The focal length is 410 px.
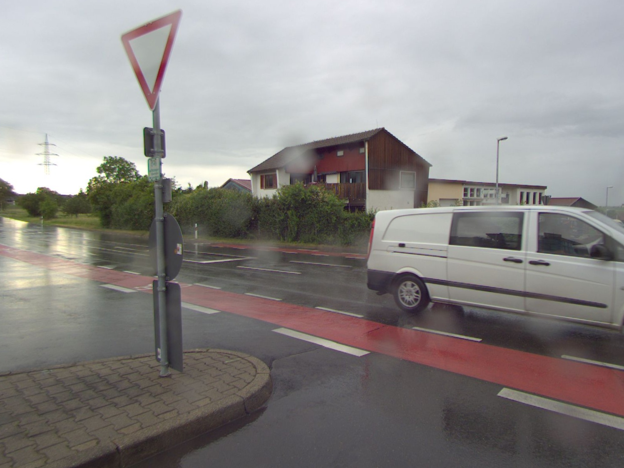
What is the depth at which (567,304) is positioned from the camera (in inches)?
225

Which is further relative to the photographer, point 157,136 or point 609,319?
point 609,319

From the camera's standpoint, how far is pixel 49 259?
1494 centimetres

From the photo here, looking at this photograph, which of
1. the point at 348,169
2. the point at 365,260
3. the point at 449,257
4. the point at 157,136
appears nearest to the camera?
the point at 157,136

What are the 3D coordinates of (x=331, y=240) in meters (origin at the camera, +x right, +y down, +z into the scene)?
(0.40, 0.14, 8.52)

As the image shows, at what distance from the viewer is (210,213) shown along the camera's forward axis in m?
30.5

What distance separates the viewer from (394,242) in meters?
7.50

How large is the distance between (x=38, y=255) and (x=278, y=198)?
555 inches

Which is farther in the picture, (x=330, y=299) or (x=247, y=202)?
(x=247, y=202)

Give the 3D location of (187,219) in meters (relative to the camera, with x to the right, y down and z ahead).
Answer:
(-10.09, -1.13, 33.00)

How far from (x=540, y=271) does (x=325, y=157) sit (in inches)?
1265

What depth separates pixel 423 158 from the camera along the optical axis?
35795 mm

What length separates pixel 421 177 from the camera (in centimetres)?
3595

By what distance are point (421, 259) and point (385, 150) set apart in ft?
89.0

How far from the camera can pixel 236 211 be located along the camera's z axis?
28688 mm

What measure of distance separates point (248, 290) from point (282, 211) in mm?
18030

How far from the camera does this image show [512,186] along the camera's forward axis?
46.4 m

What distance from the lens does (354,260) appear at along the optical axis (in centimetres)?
803

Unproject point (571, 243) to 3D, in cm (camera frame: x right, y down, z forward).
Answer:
(364, 13, 580)

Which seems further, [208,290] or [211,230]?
[211,230]

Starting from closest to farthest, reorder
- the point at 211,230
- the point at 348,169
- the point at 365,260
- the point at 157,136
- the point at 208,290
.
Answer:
the point at 157,136 → the point at 365,260 → the point at 208,290 → the point at 211,230 → the point at 348,169

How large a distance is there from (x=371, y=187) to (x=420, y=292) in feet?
84.8

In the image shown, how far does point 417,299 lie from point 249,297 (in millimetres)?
3230
